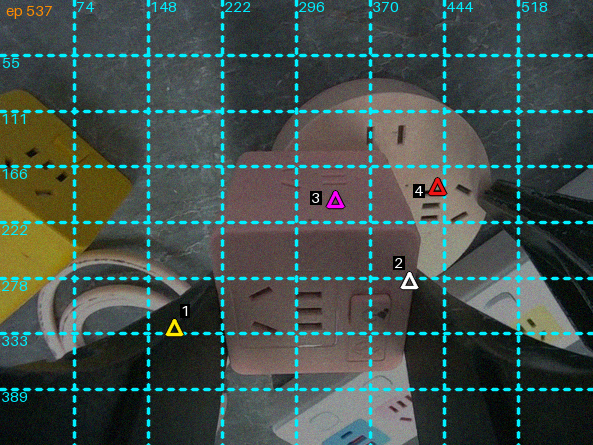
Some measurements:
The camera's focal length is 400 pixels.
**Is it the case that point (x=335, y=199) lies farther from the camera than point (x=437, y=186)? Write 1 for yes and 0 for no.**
0

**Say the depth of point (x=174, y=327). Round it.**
Somewhere near 9 cm.

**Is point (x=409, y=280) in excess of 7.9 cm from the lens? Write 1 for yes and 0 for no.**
1

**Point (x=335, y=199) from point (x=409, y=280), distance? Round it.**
3 cm

